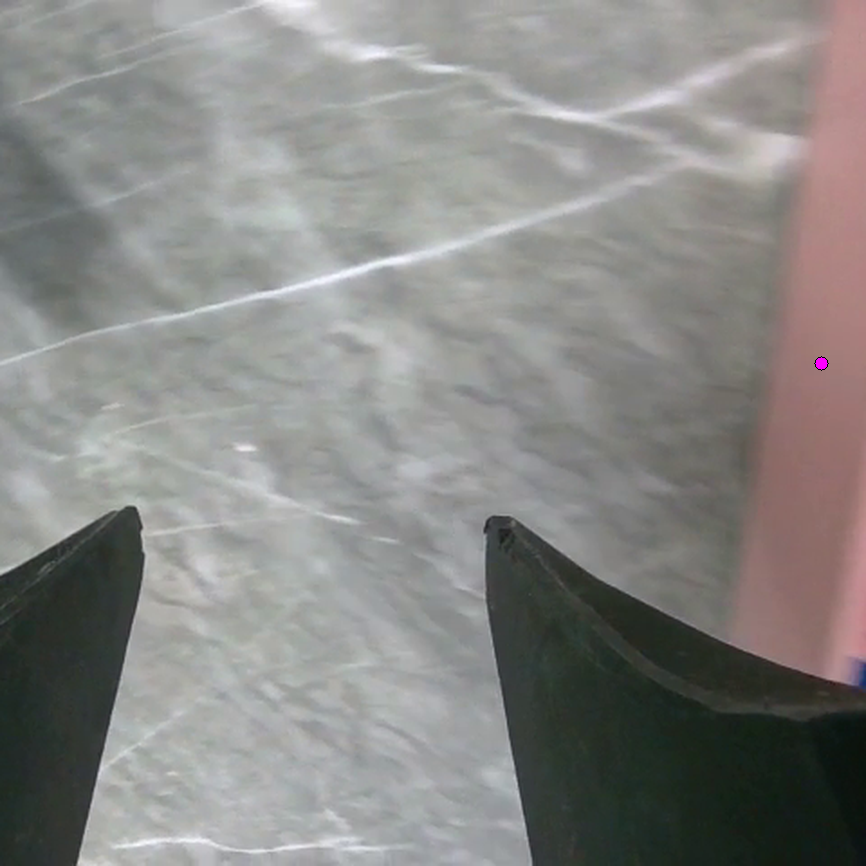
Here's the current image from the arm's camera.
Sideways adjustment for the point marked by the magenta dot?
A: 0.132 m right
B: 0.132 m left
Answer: A
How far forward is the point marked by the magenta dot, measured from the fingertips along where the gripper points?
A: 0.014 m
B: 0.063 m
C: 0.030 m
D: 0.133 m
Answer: B
